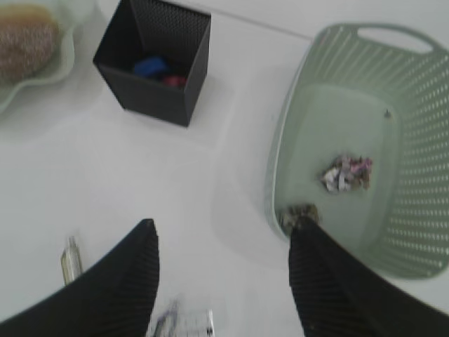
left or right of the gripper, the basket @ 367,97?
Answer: right
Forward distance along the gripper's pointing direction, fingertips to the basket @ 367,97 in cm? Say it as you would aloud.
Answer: twenty-seven centimetres
